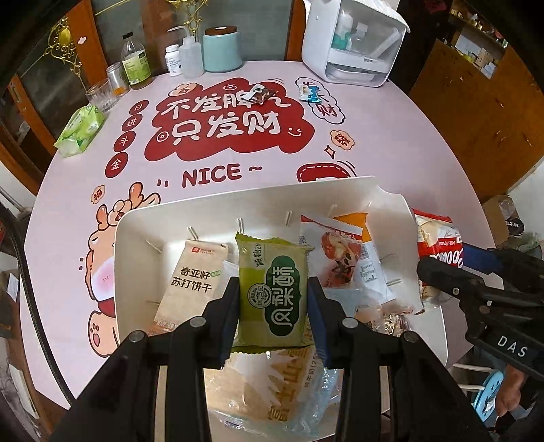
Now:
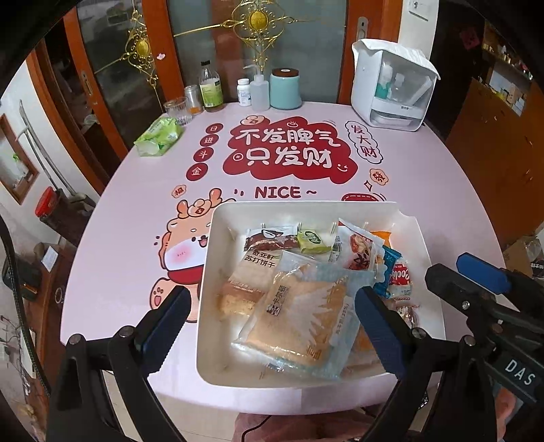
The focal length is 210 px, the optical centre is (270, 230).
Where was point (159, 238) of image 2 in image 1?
[83, 260]
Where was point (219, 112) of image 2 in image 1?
[146, 88]
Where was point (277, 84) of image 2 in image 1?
[211, 45]
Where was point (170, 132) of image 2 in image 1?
[91, 123]
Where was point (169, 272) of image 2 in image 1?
[99, 303]
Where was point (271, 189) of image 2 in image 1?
[202, 171]
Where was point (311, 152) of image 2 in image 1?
[253, 116]
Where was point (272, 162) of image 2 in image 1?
[204, 136]
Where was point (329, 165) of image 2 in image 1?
[277, 130]
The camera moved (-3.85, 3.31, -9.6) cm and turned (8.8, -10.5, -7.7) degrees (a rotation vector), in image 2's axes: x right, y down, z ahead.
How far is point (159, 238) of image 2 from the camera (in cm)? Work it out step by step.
In image 1: (83, 260)
Lens distortion: too large to triangulate
Estimated depth ~ 36.8 cm
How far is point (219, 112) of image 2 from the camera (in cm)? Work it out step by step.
In image 1: (146, 88)
Lens distortion: too large to triangulate
Estimated depth ~ 62.6 cm
